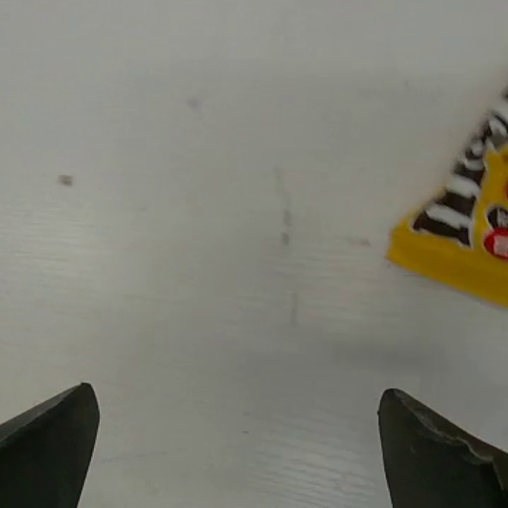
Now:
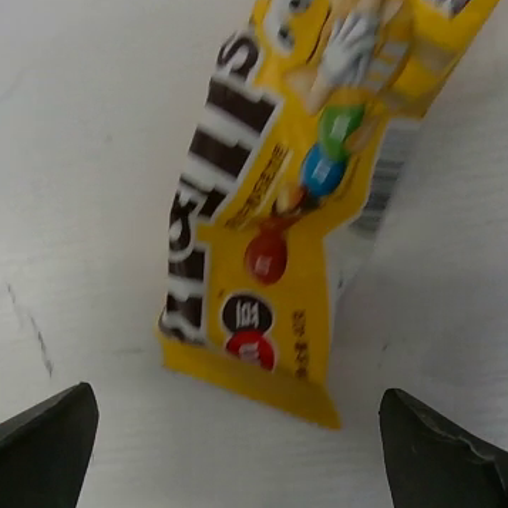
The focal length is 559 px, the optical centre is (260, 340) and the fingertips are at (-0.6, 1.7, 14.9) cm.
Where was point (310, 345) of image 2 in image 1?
out of view
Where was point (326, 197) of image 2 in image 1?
out of view
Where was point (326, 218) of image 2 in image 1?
out of view
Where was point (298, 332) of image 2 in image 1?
out of view
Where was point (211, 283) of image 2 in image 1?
[483, 193]
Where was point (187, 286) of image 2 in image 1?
[473, 187]
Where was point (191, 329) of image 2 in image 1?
[461, 217]
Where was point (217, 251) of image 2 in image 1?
[491, 173]
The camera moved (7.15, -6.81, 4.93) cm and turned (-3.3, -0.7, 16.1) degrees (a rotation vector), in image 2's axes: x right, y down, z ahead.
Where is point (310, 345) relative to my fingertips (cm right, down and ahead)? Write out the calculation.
Match in image 1: out of view, so can't triangulate
Depth by eye ≈ 14.3 cm
Right of the camera = (x − centre x) × depth ÷ focal length = (310 − 260) × 14.3 ÷ 559 = 1.3 cm
Down from the camera = (y − centre y) × depth ÷ focal length = (345 − 340) × 14.3 ÷ 559 = 0.1 cm
From the fingertips = (right, down, depth) − fingertips = (1.3, 0.1, 14.3) − (-0.6, 1.7, 14.9) = (1.9, -1.6, -0.6) cm
Between the fingers? maybe
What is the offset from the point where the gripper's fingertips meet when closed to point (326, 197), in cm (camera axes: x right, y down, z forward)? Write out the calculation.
Match in image 1: out of view, so can't triangulate
Depth by eye ≈ 13.1 cm
Right of the camera = (x − centre x) × depth ÷ focal length = (326 − 260) × 13.1 ÷ 559 = 1.5 cm
Down from the camera = (y − centre y) × depth ÷ focal length = (197 − 340) × 13.1 ÷ 559 = -3.4 cm
From the fingertips = (right, down, depth) − fingertips = (1.5, -3.4, 13.1) − (-0.6, 1.7, 14.9) = (2.1, -5.1, -1.8) cm
Between the fingers? no
